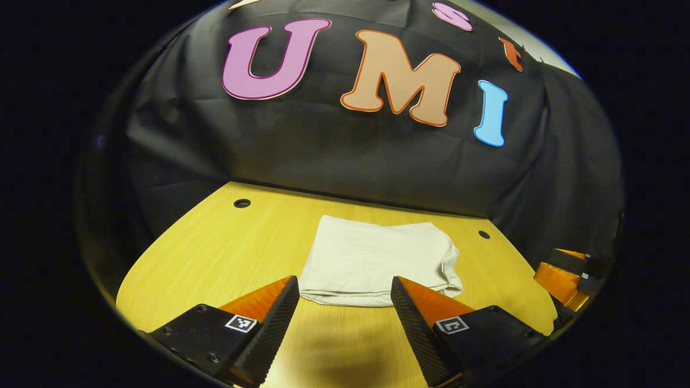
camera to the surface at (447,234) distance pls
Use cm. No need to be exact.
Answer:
49 cm
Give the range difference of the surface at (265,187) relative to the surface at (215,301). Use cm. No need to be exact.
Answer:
40 cm
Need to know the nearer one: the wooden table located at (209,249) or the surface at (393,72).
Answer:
the wooden table located at (209,249)
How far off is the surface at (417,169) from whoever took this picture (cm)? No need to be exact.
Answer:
51 cm
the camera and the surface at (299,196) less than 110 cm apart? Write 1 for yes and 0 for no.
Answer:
1
